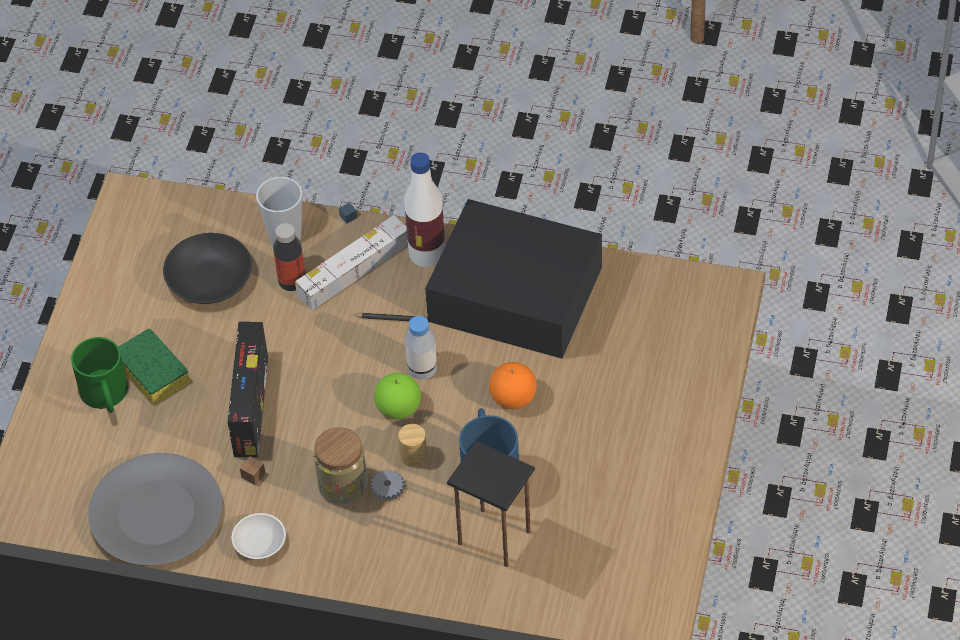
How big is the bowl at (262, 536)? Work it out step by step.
True span ≈ 8.0 cm
Opposite edges: (232, 536), (285, 536)
Apparent span = 285 − 232 = 53 px
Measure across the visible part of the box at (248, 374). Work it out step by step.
True span ≈ 20.9 cm
Opposite edges: (241, 456), (254, 322)
Apparent span = √((254 − 241)² + (456 − 322)²) = 135 px
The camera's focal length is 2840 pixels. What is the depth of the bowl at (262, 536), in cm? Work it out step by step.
Distance = focal length × true span ÷ apparent span = 2840 × 8.0 ÷ 53 = 428.7 cm
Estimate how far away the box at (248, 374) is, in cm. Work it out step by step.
Distance = focal length × true span ÷ apparent span = 2840 × 20.9 ÷ 135 = 439.7 cm
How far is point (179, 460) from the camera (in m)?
4.330
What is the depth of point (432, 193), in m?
4.439
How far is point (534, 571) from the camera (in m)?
4.205
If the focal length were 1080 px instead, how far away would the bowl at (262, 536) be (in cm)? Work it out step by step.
Distance = focal length × true span ÷ apparent span = 1080 × 8.0 ÷ 53 = 163.0 cm
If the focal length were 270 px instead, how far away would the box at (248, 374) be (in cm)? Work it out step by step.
Distance = focal length × true span ÷ apparent span = 270 × 20.9 ÷ 135 = 41.8 cm
